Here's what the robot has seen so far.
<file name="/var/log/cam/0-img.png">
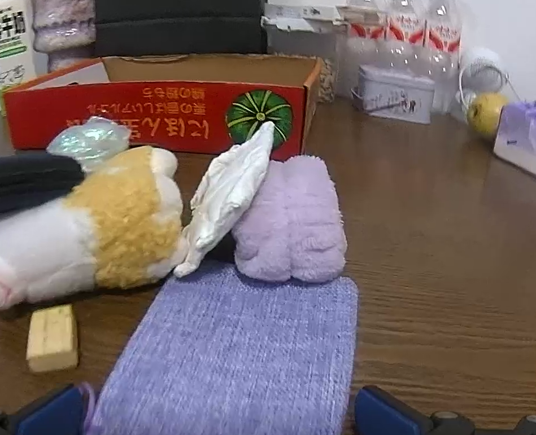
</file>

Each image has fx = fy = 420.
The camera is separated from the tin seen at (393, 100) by 55.4 centimeters.
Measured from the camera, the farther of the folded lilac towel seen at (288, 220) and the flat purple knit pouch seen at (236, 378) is the folded lilac towel.
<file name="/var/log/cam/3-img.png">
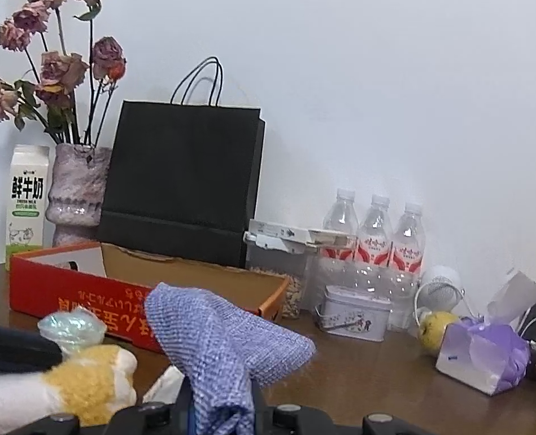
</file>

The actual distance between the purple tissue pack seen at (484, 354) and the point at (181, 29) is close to 78.1 centimeters.
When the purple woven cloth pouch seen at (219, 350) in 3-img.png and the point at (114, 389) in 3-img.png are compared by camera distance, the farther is the point at (114, 389) in 3-img.png.
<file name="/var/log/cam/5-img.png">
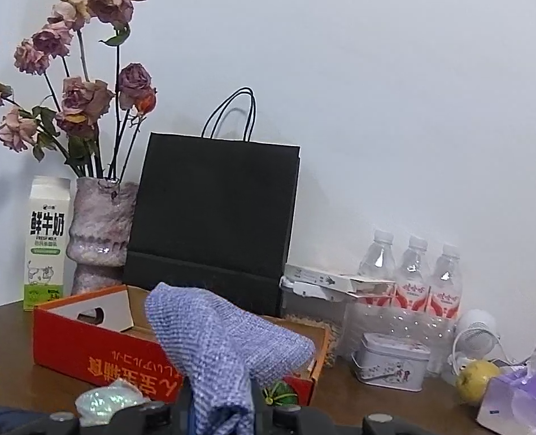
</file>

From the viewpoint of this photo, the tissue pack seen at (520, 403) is 42.5 centimeters away.
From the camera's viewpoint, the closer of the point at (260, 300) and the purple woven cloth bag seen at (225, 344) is the purple woven cloth bag seen at (225, 344).
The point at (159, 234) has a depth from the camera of 65.4 centimeters.
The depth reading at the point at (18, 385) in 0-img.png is 14.9 centimeters.
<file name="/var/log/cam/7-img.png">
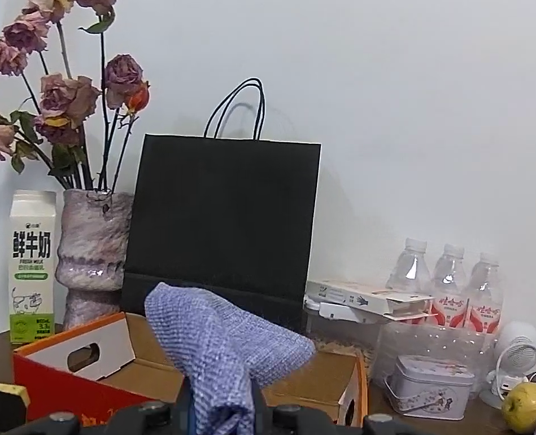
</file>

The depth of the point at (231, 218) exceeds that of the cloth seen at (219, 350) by 42.7 centimeters.
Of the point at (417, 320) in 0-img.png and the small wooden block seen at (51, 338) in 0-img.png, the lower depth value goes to the small wooden block seen at (51, 338) in 0-img.png.
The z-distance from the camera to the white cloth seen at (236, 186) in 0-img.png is 19.6 centimeters.
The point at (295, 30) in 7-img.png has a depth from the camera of 65.9 centimeters.
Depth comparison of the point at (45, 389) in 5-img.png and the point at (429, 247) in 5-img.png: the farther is the point at (429, 247) in 5-img.png.
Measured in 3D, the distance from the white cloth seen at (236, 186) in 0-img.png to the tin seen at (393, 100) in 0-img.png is 43.3 centimeters.
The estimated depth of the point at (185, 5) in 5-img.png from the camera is 78.3 centimeters.
